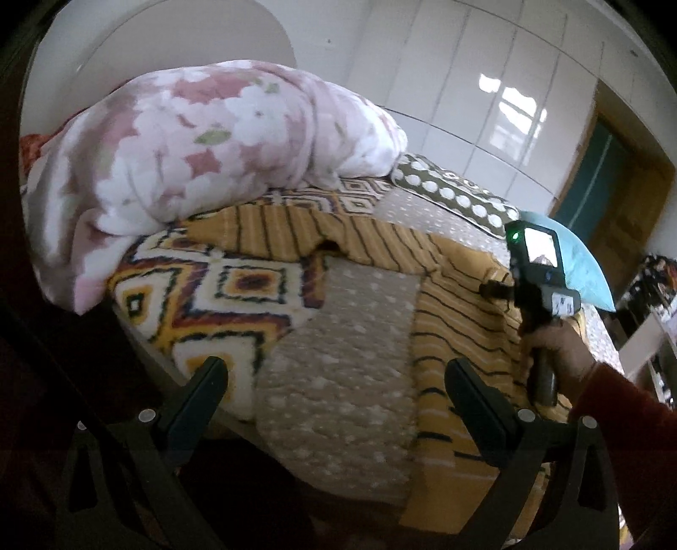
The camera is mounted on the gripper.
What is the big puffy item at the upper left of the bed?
A floral duvet
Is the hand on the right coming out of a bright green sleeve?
No, the sleeve is dark red.
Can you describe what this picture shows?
A hand holds a black device with a lit screen over a bed covered with bedding and a striped mustard cloth, with gripper jaws in the foreground.
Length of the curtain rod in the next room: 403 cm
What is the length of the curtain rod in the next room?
403 cm
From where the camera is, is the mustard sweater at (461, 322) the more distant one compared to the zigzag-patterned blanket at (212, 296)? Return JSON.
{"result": true}
